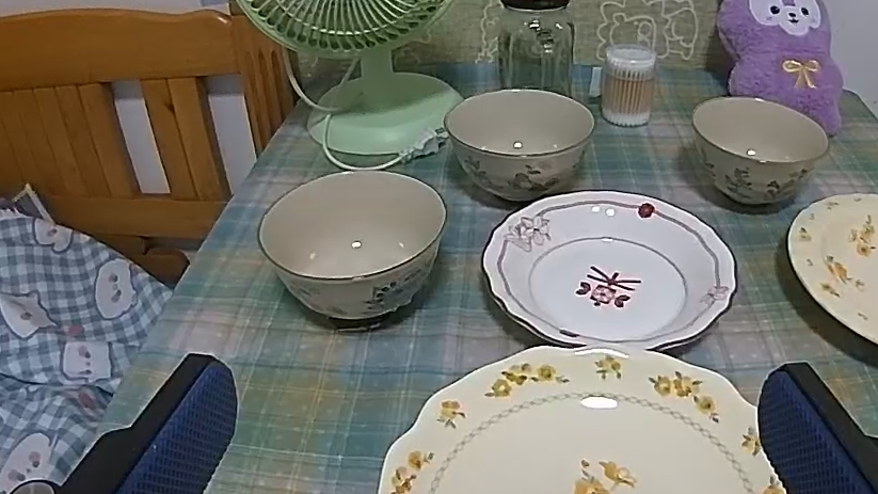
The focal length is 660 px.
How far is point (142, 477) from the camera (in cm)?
7.4
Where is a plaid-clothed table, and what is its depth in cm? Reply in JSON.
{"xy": [319, 412], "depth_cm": 37.2}
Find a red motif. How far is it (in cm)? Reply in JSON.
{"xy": [605, 290], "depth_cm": 46.0}
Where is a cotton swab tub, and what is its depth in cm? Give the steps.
Position in the image: (628, 86)
Endpoints: (625, 126), (631, 45)
Span in pixels = √((631 − 625)² + (126 − 45)²) = 81 px
Real span ≈ 8.7 cm
Depth = focal length × real span / span in pixels = 660 × 8.7 / 81 = 70.9 cm
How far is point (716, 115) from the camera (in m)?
0.579
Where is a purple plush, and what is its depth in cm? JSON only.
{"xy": [780, 38], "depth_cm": 65.5}
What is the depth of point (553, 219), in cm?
50.5
